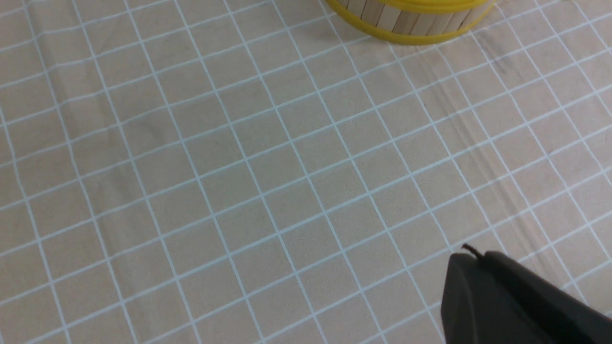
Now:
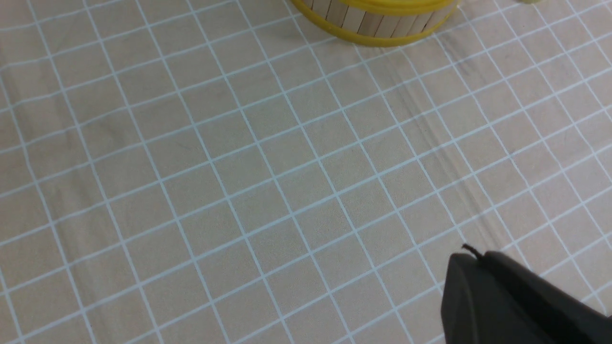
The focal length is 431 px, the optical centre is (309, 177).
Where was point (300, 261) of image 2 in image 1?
[332, 259]
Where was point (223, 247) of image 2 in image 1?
[257, 243]
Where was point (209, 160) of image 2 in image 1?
[244, 158]
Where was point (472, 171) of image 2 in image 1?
[508, 171]
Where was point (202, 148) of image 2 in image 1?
[238, 146]
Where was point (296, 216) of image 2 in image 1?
[329, 214]
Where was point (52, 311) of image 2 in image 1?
[95, 302]
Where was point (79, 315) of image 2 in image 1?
[118, 306]
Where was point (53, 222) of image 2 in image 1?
[95, 217]
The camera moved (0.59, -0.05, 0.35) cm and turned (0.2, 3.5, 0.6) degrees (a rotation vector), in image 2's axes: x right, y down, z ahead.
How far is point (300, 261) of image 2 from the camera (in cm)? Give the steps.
Same point in image 1: (332, 259)
Lens distortion: small
Corrected for the turn = (332, 259) rotated by (-0.2, -3.5, -0.6) degrees = (307, 260)
Disparity in x = 307 - 300 = 7 px, too small to triangulate
Depth by eye ≈ 39.8 cm
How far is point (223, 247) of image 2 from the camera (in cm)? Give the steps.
Same point in image 1: (257, 243)
Lens distortion: small
Corrected for the turn = (257, 243) rotated by (-0.2, -3.5, -0.6) degrees = (231, 246)
Disparity in x = 231 - 223 = 8 px, too small to triangulate
Depth by eye ≈ 39.0 cm
